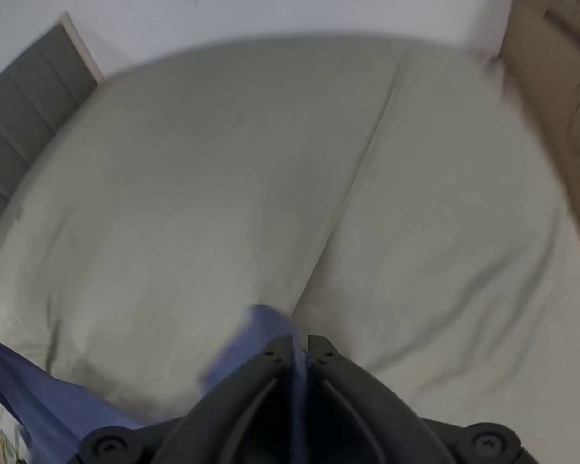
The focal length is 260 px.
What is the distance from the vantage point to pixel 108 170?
47.4cm

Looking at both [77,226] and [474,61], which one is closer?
[77,226]

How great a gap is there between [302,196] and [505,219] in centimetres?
28.8

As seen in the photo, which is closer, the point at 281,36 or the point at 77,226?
the point at 77,226

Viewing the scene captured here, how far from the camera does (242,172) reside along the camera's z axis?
391 mm

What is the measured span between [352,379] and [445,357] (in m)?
0.226

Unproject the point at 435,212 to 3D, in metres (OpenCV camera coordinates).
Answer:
(0.187, -0.024, 0.306)

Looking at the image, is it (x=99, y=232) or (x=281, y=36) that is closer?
(x=99, y=232)

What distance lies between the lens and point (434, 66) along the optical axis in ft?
1.572

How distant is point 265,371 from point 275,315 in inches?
7.95

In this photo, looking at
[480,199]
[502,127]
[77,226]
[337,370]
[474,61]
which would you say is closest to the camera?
[337,370]

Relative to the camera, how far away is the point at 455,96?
0.415 meters

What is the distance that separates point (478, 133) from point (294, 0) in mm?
611

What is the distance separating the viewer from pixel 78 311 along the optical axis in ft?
1.056

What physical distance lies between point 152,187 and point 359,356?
0.406m

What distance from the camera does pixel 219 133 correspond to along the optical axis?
1.473 feet

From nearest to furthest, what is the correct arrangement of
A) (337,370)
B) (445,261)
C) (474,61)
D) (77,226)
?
(337,370), (445,261), (77,226), (474,61)

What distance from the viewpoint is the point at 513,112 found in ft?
1.245

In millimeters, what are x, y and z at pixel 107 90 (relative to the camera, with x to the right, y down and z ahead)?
(-711, -545, 773)

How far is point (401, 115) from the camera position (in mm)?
402

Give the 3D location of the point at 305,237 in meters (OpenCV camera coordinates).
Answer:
(0.019, 0.006, 0.321)

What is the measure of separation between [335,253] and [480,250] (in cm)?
18.5

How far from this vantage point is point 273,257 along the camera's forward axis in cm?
31.5
